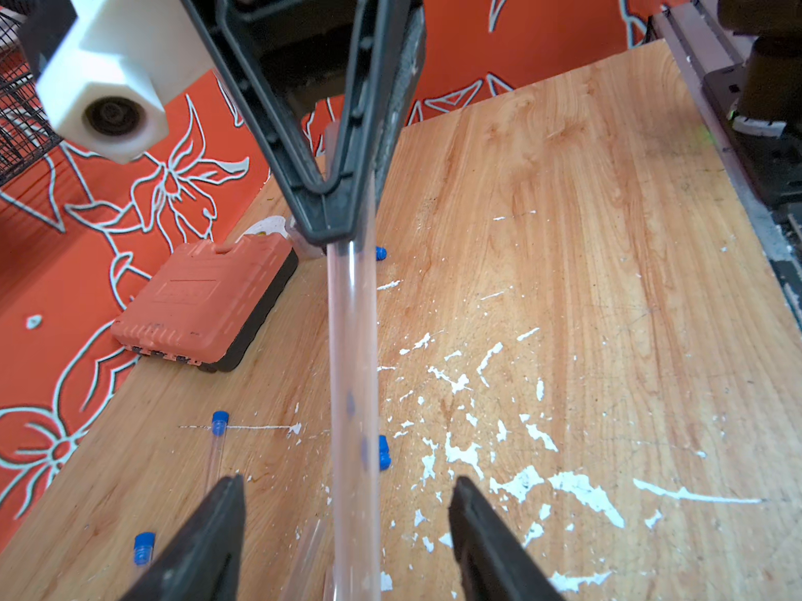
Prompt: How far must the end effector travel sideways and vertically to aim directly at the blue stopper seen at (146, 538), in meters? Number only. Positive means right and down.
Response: -0.186, 0.238

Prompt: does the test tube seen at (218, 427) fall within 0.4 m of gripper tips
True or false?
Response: True.

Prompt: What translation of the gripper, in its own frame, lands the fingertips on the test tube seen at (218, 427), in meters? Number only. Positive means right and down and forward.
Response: -0.139, 0.191, 0.207

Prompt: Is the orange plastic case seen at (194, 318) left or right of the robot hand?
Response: left

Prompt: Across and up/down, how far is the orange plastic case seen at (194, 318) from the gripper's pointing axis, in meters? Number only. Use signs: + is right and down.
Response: -0.195, 0.129

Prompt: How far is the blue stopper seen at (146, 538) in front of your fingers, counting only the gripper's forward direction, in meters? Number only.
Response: 0.127

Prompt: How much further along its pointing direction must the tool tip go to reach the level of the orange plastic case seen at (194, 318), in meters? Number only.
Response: 0.317

